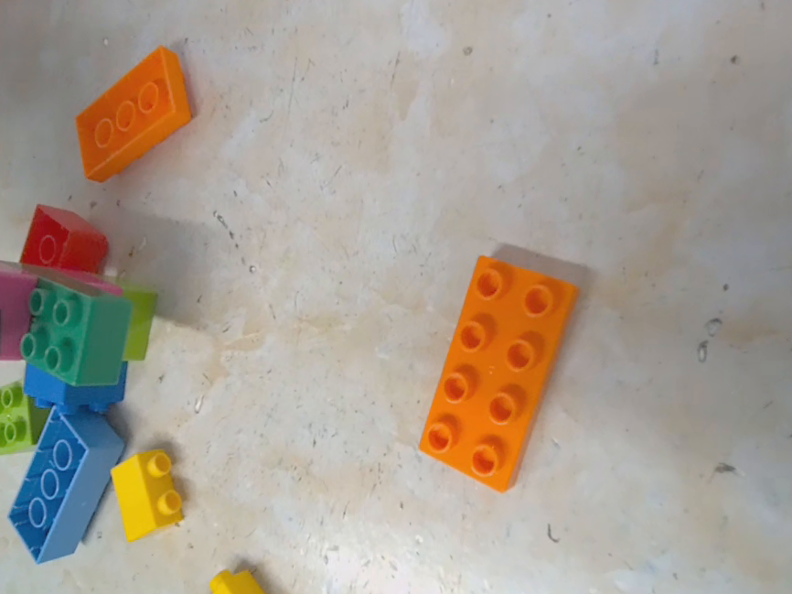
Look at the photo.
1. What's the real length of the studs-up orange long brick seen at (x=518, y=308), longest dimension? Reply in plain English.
The longest visible dimension of the studs-up orange long brick seen at (x=518, y=308) is 0.062 metres.
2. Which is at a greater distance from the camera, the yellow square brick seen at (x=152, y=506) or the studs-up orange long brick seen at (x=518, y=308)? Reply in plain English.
Measured from the camera, the farther of the yellow square brick seen at (x=152, y=506) and the studs-up orange long brick seen at (x=518, y=308) is the yellow square brick.
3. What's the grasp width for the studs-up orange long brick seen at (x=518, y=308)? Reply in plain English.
The width of the studs-up orange long brick seen at (x=518, y=308) is 0.031 metres.
